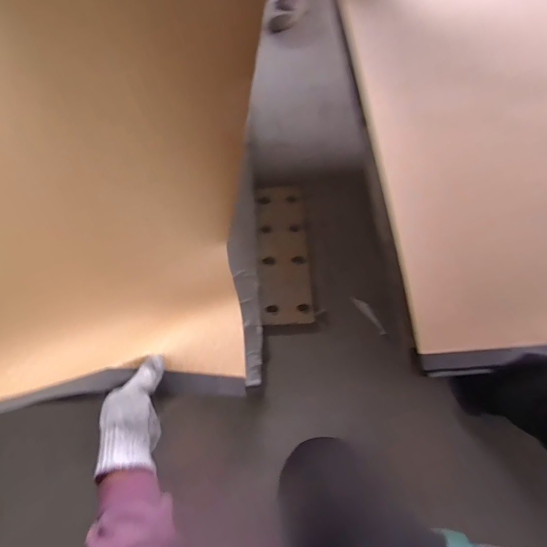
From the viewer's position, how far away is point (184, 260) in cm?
75.0

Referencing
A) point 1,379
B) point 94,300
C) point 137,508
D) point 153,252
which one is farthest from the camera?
point 153,252

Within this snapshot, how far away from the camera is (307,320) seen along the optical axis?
0.889 m

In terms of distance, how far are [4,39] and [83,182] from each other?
0.249 m

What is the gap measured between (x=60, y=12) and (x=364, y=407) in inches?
38.15

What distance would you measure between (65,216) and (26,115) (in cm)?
17.9

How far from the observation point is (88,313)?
2.121ft

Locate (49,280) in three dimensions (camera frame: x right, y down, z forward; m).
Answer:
(-0.390, 0.013, 0.602)

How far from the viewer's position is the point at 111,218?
26.69 inches

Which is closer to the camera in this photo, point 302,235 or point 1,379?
point 1,379

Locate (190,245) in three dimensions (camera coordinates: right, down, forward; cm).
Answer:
(-17.6, -6.0, 74.9)

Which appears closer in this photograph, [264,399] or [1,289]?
[1,289]

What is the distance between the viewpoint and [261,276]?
3.006 feet

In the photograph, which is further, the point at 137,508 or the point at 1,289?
the point at 1,289

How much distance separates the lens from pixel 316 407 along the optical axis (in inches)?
33.54

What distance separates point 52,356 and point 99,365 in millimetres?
84

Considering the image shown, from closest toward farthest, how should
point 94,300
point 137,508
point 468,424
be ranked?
point 137,508
point 94,300
point 468,424

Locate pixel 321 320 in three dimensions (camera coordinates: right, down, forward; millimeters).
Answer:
(109, 110, 890)

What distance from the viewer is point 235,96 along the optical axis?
675mm

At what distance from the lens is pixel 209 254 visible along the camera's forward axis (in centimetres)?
76.4

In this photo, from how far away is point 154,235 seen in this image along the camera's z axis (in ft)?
2.368

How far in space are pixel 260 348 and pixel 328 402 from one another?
193mm

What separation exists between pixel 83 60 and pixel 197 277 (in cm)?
45.2
